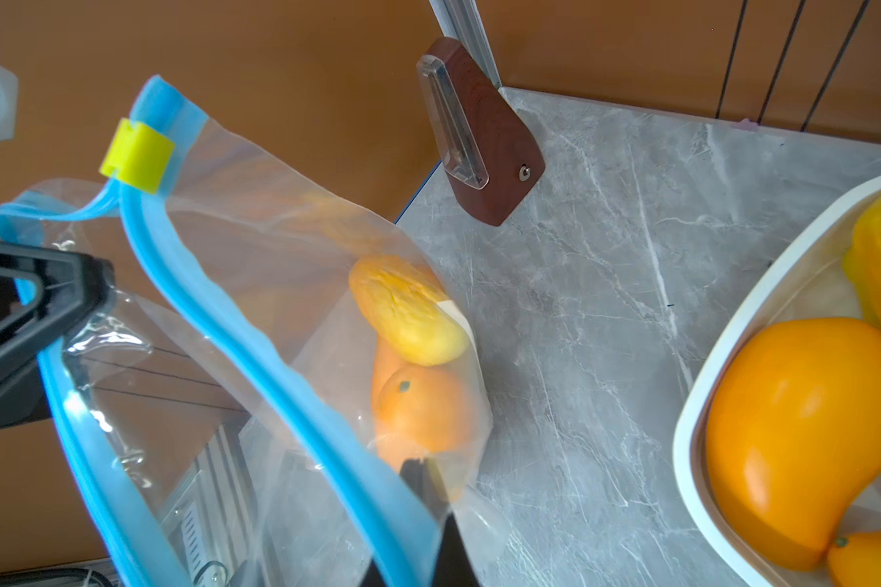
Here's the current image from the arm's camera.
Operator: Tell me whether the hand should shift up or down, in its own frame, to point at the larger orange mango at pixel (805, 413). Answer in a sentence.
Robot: It's down in the gripper's frame.
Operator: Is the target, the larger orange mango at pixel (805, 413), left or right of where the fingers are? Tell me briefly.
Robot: From what I can see, right.
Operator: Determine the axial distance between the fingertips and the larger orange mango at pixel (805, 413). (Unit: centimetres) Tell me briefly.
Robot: Something like 9.0 cm.
